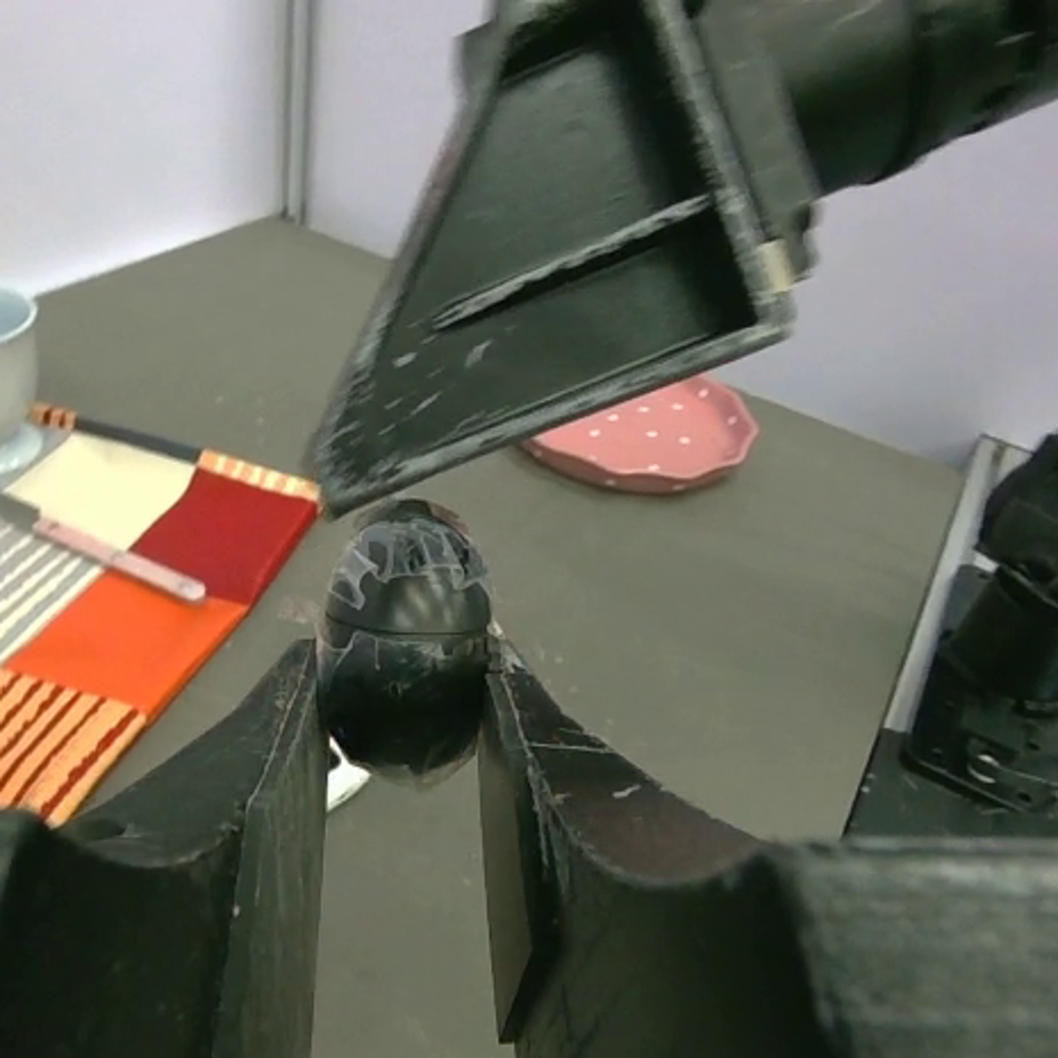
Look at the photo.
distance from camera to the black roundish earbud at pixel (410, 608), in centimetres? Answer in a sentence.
Looking through the camera, the black roundish earbud at pixel (410, 608) is about 12.1 centimetres away.
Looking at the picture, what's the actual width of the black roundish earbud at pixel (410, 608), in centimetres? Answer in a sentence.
Side to side, the width of the black roundish earbud at pixel (410, 608) is about 2.4 centimetres.
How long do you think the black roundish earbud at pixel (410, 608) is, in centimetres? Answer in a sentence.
The maximum extent of the black roundish earbud at pixel (410, 608) is roughly 4.0 centimetres.
